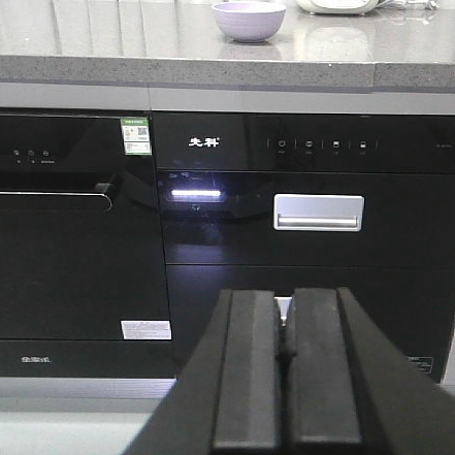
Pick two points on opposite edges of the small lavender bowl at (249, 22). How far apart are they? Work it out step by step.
Real span: about 11.6 cm
Endpoints: (216, 22), (282, 22)
Apparent span = 282 - 216 = 66 px
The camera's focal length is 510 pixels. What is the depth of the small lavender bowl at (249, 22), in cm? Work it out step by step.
Depth = focal length * real span / apparent span = 510 * 11.6 / 66 = 89.6 cm
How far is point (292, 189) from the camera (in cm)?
91.5
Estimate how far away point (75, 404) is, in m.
1.160
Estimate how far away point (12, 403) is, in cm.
115.7
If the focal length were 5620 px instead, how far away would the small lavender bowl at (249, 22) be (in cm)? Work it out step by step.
Depth = focal length * real span / apparent span = 5620 * 11.6 / 66 = 987.8 cm
